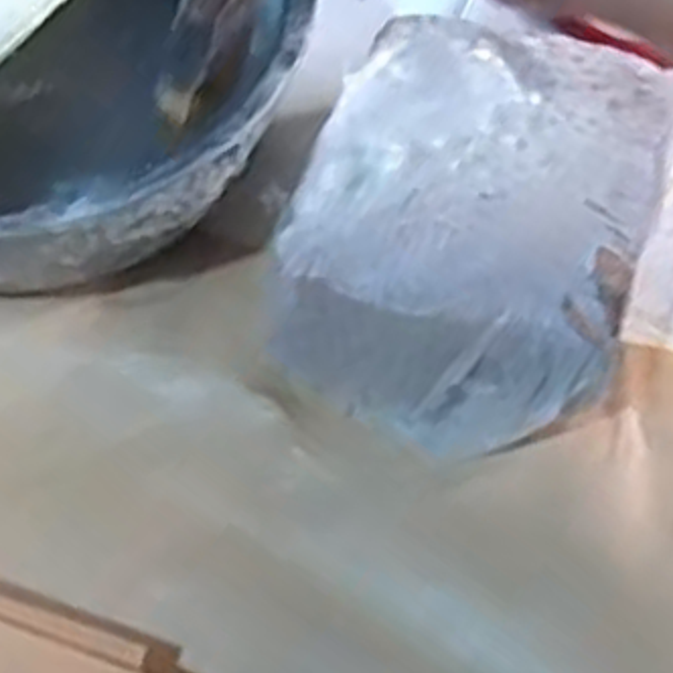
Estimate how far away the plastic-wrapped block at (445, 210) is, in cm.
45.2
